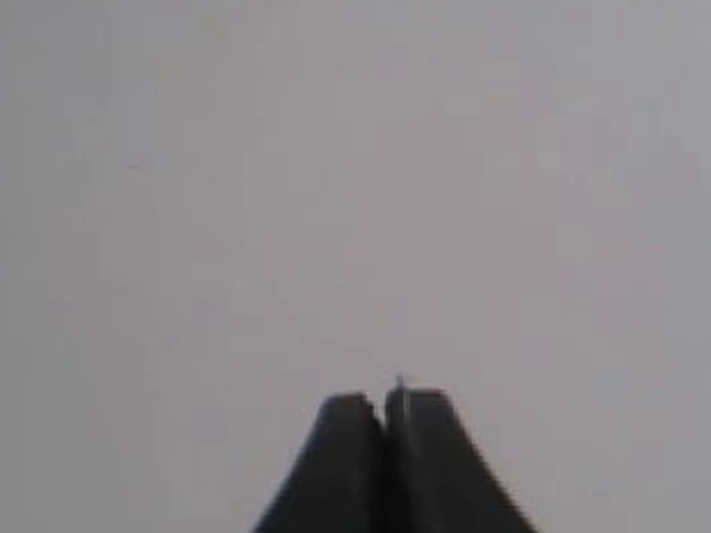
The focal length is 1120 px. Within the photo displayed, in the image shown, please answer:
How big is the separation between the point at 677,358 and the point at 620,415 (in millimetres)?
26

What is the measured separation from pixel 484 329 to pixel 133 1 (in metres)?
0.163

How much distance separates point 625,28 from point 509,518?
0.293 metres

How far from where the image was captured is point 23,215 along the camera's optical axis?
394 millimetres

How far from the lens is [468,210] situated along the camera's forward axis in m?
0.370

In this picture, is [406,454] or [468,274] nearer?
[406,454]

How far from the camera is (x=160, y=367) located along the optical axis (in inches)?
15.40

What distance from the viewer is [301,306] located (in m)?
0.382

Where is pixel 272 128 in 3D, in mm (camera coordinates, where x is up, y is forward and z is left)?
(47, 377, 28)

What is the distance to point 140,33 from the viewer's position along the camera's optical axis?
1.251 ft

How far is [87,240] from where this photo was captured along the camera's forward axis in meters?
0.391

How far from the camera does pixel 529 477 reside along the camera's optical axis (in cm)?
37.6

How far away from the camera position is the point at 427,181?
37.1 cm

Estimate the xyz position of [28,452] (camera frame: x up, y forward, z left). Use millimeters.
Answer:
(-64, 401, 114)

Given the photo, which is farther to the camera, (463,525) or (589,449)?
(589,449)

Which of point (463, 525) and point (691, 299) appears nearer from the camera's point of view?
point (463, 525)

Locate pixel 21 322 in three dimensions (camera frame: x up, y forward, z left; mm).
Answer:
(-19, 397, 117)

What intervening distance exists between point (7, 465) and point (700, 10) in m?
0.281

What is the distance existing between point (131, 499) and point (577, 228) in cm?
17.9

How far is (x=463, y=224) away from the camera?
37.0 cm

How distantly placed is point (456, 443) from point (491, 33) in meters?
0.280
